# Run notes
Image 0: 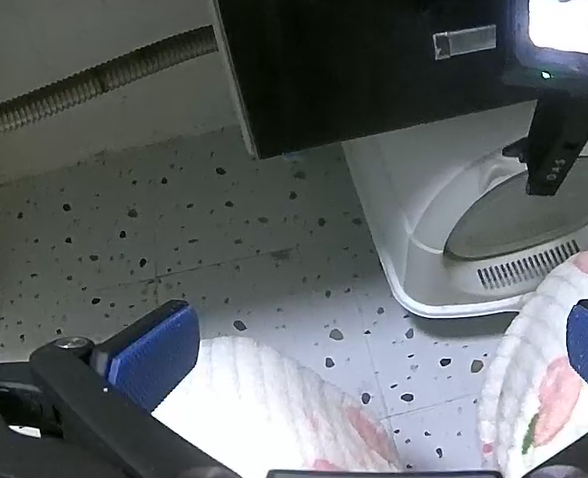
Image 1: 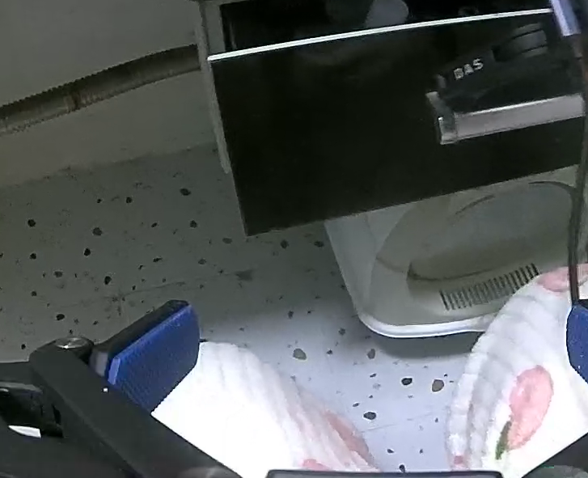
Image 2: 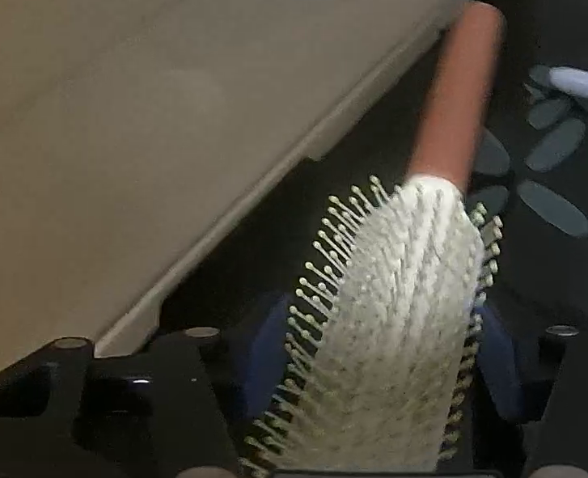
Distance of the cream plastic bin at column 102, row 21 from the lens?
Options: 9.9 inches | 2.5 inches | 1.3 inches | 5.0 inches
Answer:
5.0 inches
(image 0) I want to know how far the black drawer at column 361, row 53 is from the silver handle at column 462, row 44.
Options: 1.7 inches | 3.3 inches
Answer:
3.3 inches
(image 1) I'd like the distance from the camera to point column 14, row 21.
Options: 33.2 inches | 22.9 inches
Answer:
33.2 inches
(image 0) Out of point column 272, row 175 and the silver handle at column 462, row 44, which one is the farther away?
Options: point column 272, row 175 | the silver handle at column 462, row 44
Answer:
point column 272, row 175
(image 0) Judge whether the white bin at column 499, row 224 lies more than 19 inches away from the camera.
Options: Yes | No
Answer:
Yes
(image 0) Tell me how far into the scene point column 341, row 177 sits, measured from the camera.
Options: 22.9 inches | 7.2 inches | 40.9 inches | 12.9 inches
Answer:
40.9 inches
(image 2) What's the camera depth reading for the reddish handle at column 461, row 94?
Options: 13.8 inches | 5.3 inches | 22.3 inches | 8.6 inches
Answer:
8.6 inches
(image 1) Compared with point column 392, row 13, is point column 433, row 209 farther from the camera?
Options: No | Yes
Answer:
Yes
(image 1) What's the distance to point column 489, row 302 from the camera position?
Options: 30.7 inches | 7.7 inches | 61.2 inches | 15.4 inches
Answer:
30.7 inches
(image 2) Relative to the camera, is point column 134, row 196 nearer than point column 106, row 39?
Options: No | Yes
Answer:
No
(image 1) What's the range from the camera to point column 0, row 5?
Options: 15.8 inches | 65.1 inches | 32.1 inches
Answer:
32.1 inches
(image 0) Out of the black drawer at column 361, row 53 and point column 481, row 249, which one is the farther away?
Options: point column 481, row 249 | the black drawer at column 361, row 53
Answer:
point column 481, row 249
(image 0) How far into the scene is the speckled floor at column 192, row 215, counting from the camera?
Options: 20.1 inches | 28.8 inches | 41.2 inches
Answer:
41.2 inches
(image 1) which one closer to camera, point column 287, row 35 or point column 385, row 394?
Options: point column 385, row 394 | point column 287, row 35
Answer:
point column 287, row 35
